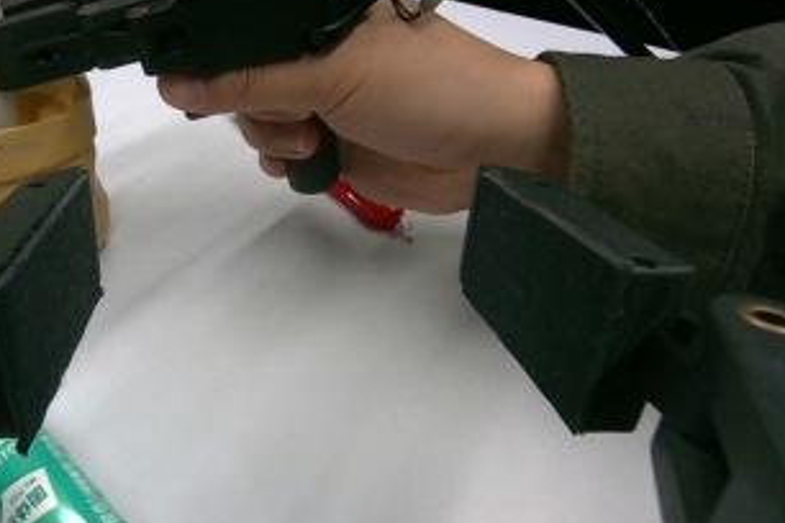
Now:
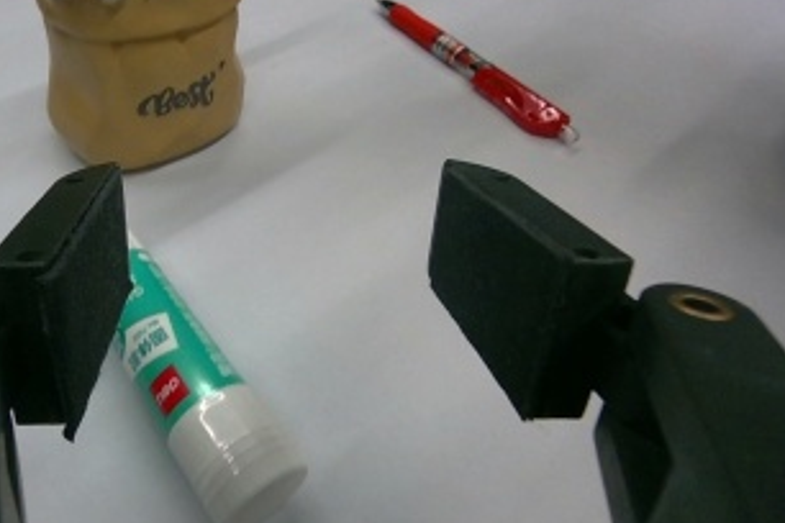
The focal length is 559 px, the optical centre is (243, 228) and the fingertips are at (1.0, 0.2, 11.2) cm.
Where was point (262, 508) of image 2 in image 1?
out of view
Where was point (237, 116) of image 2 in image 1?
[106, 234]
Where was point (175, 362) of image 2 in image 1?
[56, 522]
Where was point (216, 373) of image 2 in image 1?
out of view
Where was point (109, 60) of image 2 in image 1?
out of view
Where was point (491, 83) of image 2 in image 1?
[336, 184]
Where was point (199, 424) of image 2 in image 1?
out of view
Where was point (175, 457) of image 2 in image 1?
out of view
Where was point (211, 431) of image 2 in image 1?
out of view
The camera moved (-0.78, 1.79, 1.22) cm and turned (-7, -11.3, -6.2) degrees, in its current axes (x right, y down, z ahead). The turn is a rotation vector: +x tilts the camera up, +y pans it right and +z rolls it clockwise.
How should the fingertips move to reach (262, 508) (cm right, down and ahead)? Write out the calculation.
Same point in image 1: out of view, so can't triangulate
Depth ≈ 13.0 cm
Right of the camera = (x − centre x) × depth ÷ focal length = (262 − 243) × 13.0 ÷ 559 = 0.4 cm
Down from the camera = (y − centre y) × depth ÷ focal length = (508 − 228) × 13.0 ÷ 559 = 6.5 cm
Offset = (right, down, depth) − fingertips = (0.4, 6.5, 13.0) − (1.0, 0.2, 11.2) = (-0.6, 6.3, 1.8) cm
If I closed now, would that point be between the fingertips? no
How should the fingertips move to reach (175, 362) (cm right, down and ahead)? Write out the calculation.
Same point in image 1: (56, 522)
Lens distortion: small
With the camera's turn undone = (56, 522) rotated by (7, 11.3, 6.2) degrees = (155, 415)
Shift in y = 415 − 362 = 53 px
Pixels from centre = 415 − 228 = 187 px
Depth = (focal length × move down − pixels from centre × move ahead) ÷ shift = (559 × 1.79 − 187 × 1.22) ÷ 53 = (1000.61 − 228.14) ÷ 53 = 772.47 ÷ 53 = 14.6 cm
Right of the camera = (x − centre x) × depth ÷ focal length = (175 − 243) × 14.6 ÷ 559 = -1.8 cm
Down from the camera = (y − centre y) × depth ÷ focal length = (362 − 228) × 14.6 ÷ 559 = 3.5 cm
Offset = (right, down, depth) − fingertips = (-1.8, 3.5, 14.6) − (1.0, 0.2, 11.2) = (-2.8, 3.3, 3.4) cm
If I closed now, would that point be between the fingertips? no
